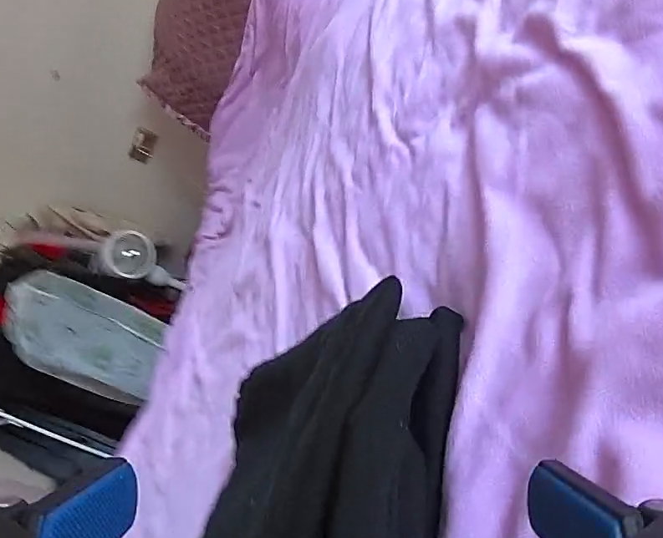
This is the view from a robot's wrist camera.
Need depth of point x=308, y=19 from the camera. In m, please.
1.341 m.
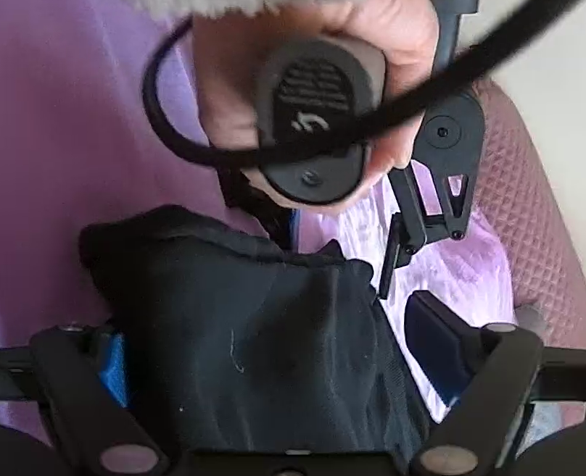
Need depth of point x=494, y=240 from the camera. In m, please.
1.721 m.
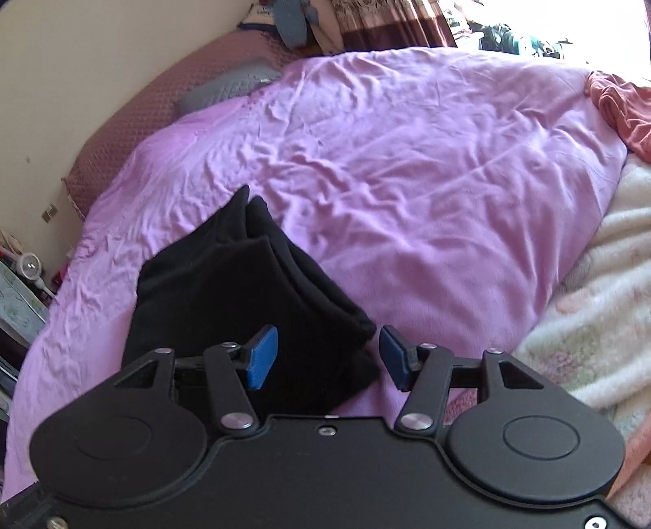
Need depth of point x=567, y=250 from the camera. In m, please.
0.184 m.
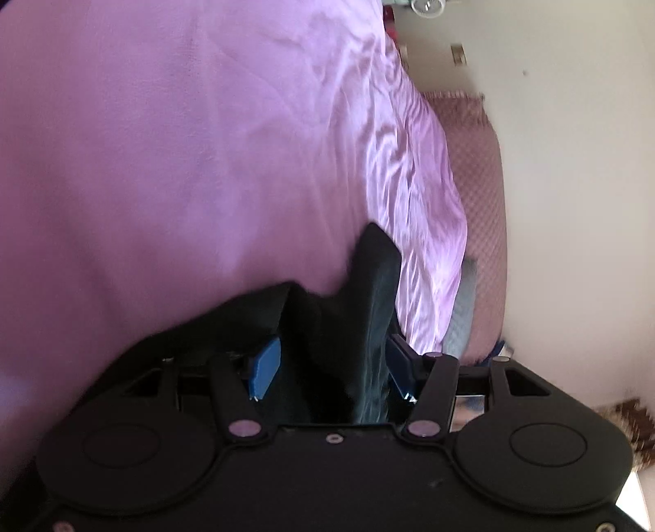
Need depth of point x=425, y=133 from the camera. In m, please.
1.257 m.
